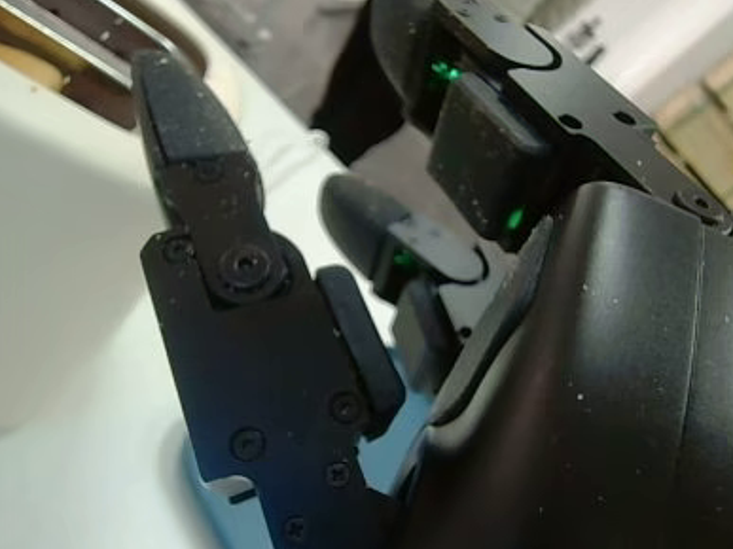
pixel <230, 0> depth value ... 257 cm.
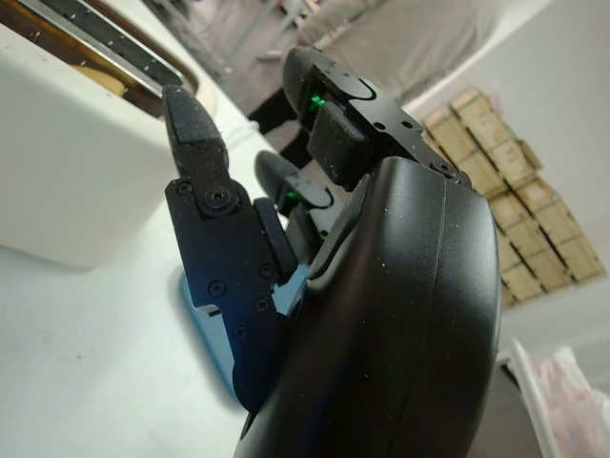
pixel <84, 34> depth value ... 17 cm.
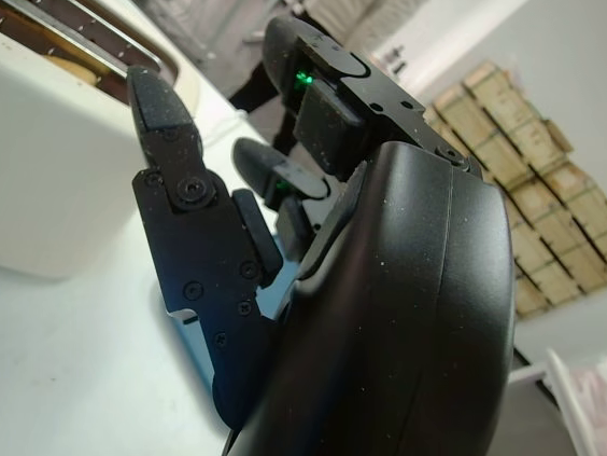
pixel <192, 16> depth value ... 243 cm.
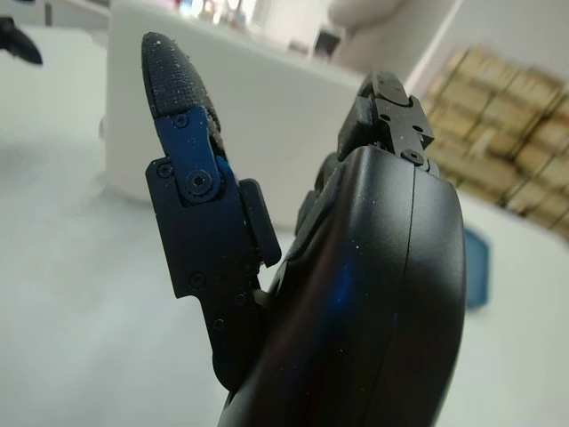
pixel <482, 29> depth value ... 219 cm.
